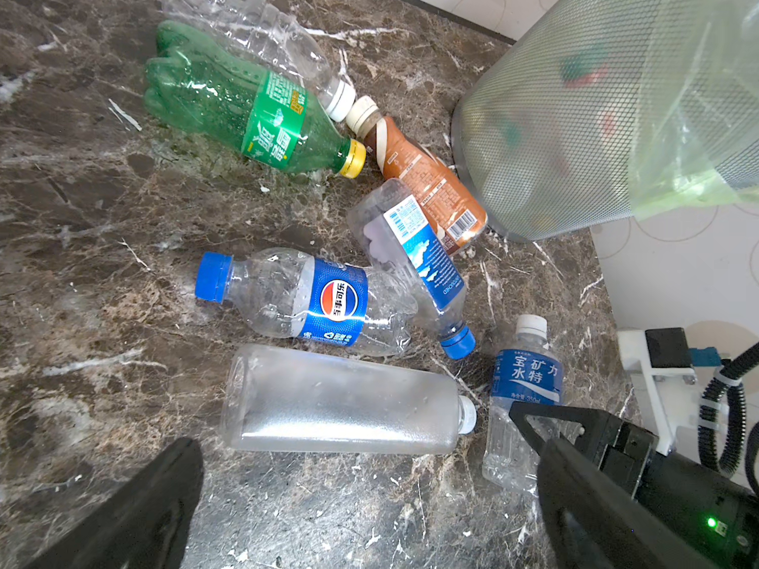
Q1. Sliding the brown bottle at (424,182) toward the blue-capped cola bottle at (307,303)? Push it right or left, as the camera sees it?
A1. left

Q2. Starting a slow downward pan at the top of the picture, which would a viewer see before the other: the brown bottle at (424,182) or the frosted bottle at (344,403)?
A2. the brown bottle

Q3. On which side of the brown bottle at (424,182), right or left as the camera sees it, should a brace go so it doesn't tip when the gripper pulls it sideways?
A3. left

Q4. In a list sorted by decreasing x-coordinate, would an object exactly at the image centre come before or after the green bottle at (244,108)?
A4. before

